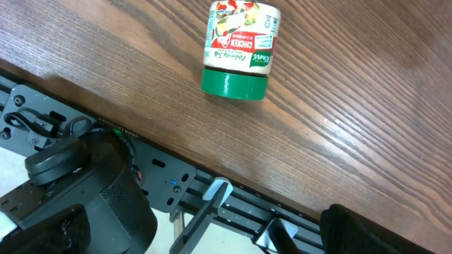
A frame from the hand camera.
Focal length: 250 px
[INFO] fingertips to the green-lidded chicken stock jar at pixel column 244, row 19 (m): 0.030 to the right, 0.064 up, 0.156 forward
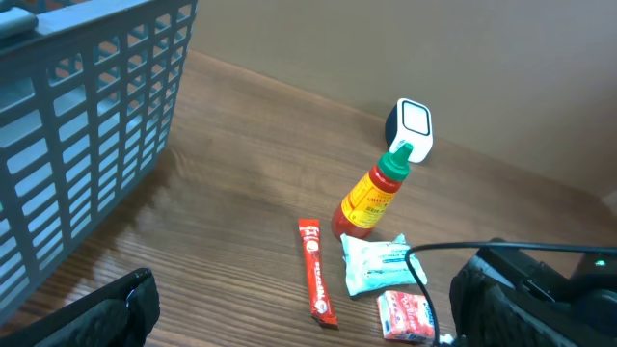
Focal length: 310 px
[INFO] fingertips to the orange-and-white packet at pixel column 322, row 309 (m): 0.017 to the right, 0.244 down, 0.199 forward
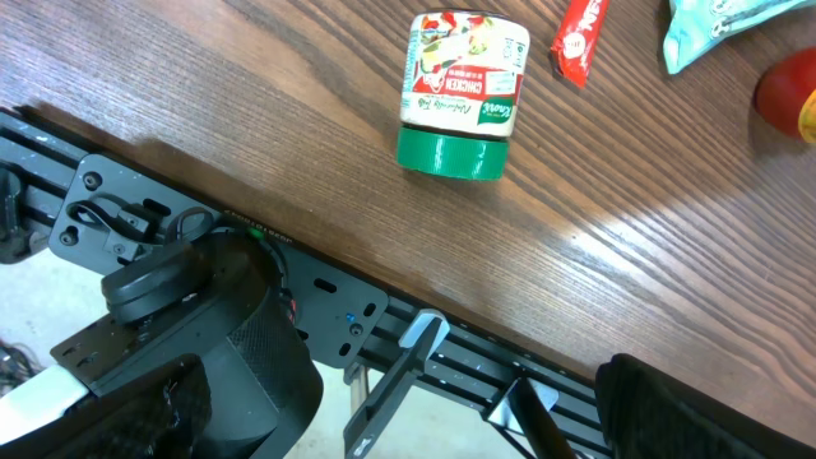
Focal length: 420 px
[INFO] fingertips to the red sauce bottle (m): 0.265 to the right, 0.034 up, 0.232 forward
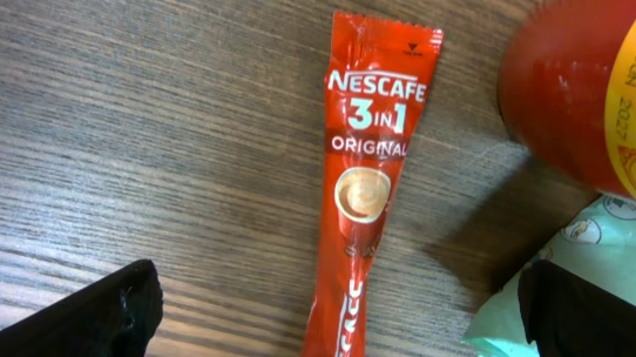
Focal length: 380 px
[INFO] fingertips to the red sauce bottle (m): 0.052 to the right, 0.056 up, 0.017 forward
